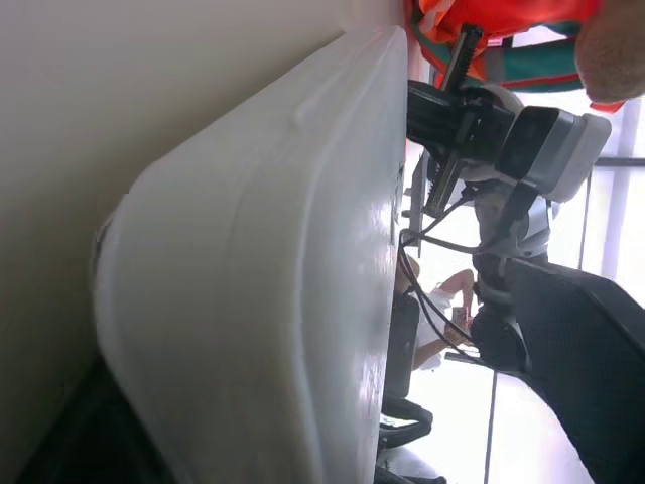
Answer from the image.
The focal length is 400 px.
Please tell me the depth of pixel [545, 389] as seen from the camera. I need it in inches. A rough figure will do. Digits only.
3

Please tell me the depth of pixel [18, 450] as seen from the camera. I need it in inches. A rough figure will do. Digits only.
3

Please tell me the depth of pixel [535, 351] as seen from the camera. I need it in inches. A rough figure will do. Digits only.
3

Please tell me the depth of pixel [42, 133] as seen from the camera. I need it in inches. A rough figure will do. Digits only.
3

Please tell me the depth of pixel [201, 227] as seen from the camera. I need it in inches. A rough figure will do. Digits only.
2

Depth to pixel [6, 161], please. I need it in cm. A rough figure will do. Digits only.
6

